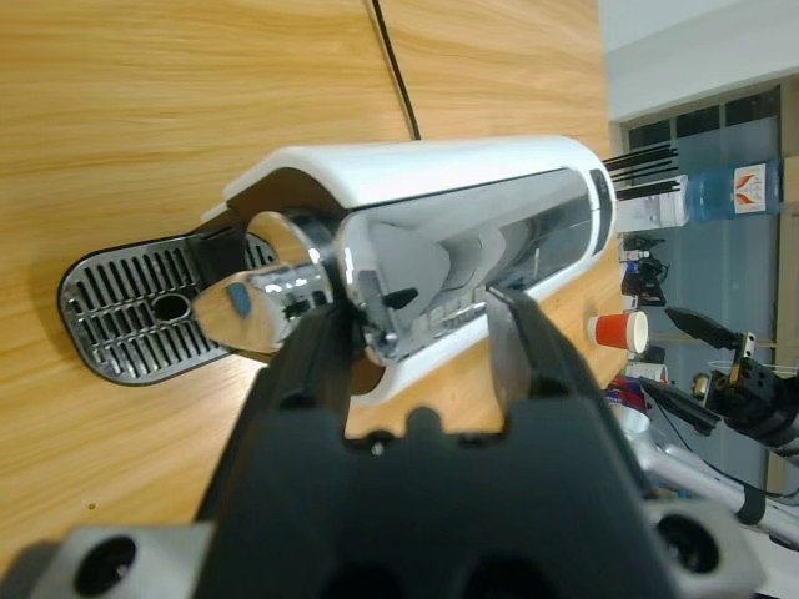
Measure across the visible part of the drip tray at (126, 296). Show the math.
Actual size ≈ 8.3 cm
Opposite edges: (115, 249), (161, 379)
Size in the image = √((161 - 115)² + (379 - 249)²) = 138 px
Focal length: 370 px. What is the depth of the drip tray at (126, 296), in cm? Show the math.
Depth = focal length · actual size / size in the image = 370 · 8.3 / 138 = 22.3 cm
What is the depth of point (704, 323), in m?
0.45
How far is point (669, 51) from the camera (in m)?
2.09
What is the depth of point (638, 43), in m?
2.16
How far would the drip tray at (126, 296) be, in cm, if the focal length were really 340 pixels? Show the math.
Depth = focal length · actual size / size in the image = 340 · 8.3 / 138 = 20.4 cm
